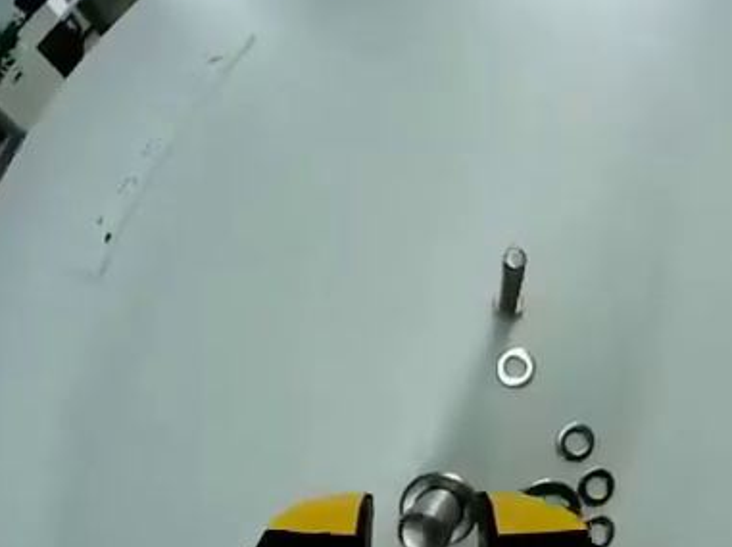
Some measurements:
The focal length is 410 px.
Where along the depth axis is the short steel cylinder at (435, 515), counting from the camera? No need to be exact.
That's 12cm.
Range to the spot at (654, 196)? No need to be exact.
20cm from the camera.
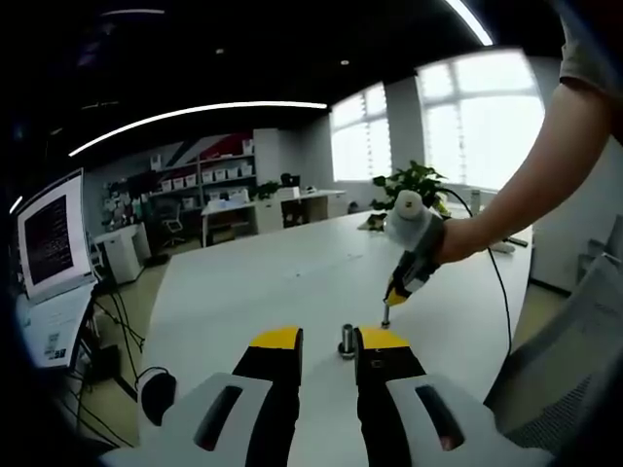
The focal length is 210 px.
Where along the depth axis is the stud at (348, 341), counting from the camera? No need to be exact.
That's 31cm.
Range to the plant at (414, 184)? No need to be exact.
100cm from the camera.
